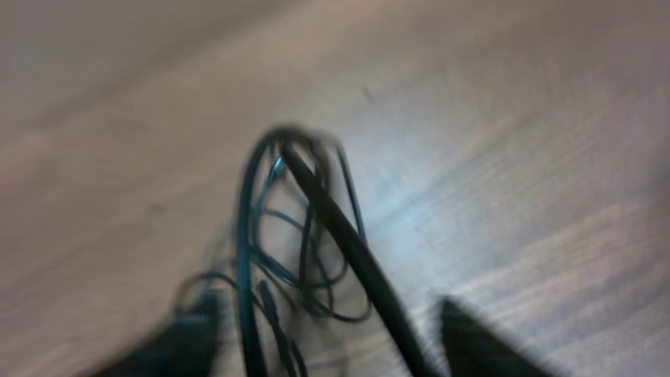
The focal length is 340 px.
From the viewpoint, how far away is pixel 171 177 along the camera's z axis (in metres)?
0.38

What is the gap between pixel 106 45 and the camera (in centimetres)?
36.5

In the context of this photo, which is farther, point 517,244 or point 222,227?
point 222,227

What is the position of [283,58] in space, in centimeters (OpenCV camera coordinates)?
(-6.3, -15.5, 40.3)

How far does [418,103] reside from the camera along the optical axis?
1.224 ft

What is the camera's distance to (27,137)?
0.42m

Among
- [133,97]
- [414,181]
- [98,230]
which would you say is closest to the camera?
[414,181]

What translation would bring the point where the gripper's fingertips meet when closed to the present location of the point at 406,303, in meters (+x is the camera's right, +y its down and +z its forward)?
(0.069, 0.076, 0.233)

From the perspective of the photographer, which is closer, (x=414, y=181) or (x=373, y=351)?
(x=373, y=351)

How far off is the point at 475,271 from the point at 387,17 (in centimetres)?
30.2

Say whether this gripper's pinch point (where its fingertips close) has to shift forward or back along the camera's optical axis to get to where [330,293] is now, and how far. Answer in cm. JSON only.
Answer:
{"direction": "forward", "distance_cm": 24.2}

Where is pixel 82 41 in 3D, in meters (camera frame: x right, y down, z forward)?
(-0.264, -0.154, 0.351)

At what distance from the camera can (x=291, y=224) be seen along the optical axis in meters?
0.36

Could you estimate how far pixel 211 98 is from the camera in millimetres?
401

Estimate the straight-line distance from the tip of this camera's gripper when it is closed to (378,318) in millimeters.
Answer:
253

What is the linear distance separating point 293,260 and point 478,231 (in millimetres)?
188

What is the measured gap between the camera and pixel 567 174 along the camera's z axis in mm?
340

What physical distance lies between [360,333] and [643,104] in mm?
371

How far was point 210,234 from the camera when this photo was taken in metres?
0.36

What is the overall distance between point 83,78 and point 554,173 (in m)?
0.53

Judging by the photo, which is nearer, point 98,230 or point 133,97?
point 98,230

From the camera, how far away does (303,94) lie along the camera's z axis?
390mm

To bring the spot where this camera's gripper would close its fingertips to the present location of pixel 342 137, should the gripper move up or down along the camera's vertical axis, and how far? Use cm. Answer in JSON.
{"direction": "up", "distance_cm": 9.0}

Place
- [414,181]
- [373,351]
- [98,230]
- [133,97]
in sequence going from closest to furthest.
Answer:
[373,351] < [414,181] < [98,230] < [133,97]

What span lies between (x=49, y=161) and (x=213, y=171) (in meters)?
0.21

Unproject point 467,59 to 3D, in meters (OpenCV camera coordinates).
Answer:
(0.147, -0.145, 0.379)

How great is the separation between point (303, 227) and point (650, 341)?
33.3 centimetres
